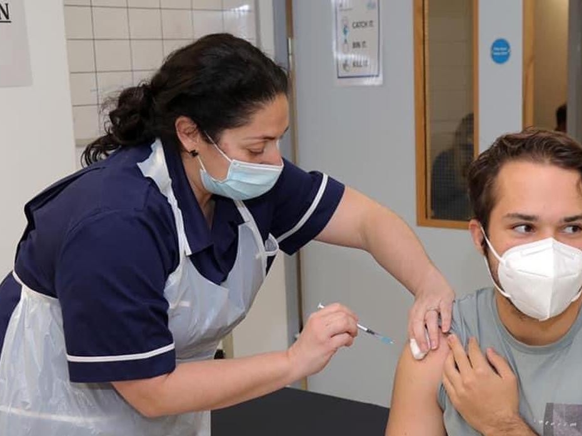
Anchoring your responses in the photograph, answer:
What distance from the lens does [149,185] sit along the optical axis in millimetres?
1454

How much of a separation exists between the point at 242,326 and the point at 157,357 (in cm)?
188

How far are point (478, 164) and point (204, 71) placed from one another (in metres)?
0.52

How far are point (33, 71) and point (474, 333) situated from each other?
1.73 m

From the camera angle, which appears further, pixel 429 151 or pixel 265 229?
pixel 429 151

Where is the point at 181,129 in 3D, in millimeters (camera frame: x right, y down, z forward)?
(-199, -161, 1513)

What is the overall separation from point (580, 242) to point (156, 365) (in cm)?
74

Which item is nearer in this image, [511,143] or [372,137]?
[511,143]

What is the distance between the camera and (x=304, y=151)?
3.27m

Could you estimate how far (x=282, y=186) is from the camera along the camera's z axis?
1819 mm

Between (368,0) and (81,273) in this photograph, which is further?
(368,0)

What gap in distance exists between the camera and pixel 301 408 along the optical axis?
252 cm

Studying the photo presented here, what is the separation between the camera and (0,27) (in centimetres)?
256

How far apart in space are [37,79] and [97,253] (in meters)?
1.50

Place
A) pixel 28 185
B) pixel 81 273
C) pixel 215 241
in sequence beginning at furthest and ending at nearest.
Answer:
pixel 28 185 → pixel 215 241 → pixel 81 273

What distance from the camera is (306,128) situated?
324cm

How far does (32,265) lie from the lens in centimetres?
150

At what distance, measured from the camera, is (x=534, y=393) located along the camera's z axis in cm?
140

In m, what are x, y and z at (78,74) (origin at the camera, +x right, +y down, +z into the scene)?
(-0.70, -0.47, 2.74)

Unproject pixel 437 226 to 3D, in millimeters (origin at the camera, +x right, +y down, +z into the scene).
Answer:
(516, 30, 2894)

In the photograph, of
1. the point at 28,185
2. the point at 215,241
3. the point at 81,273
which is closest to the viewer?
the point at 81,273

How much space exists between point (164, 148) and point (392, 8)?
157cm

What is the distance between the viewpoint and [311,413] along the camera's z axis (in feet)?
8.09
